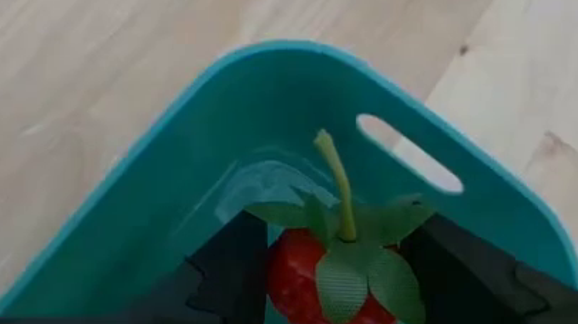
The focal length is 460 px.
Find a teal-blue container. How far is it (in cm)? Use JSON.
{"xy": [222, 154], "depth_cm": 13.9}
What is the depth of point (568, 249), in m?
0.10
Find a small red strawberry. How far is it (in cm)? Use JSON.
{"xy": [342, 282], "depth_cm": 9.1}
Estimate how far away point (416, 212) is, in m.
0.10
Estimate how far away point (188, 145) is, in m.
0.12
